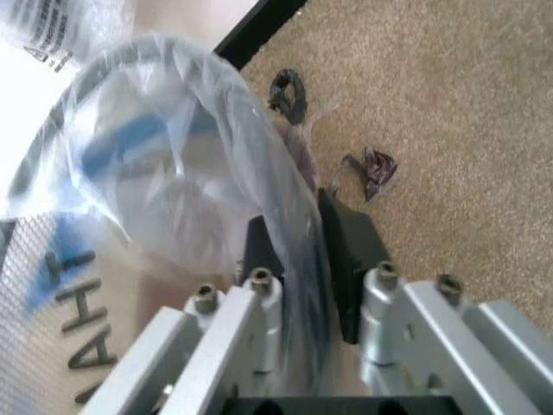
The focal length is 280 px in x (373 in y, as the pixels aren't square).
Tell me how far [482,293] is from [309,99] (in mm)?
262

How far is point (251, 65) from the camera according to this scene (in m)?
0.447

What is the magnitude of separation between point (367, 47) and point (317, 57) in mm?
69

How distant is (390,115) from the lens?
1.098 feet

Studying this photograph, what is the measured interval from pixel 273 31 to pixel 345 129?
0.168 m

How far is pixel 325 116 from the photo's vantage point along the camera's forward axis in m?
0.376

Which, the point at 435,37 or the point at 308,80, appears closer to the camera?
the point at 435,37

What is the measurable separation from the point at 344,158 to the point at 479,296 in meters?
0.178

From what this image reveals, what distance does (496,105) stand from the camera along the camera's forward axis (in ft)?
0.932

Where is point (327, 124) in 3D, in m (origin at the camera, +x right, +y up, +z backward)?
(0.070, 0.086, -0.373)

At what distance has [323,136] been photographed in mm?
374

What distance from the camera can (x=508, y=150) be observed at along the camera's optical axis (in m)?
0.274

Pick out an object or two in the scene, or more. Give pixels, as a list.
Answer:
- garbage bag [173, 173]

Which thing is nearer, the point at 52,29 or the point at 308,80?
the point at 52,29

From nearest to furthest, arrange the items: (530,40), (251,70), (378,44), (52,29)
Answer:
1. (52,29)
2. (530,40)
3. (378,44)
4. (251,70)

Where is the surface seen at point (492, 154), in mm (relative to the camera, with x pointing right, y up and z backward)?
(220, 43, -280)

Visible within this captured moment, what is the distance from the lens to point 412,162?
316mm

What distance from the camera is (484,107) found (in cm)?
28.9
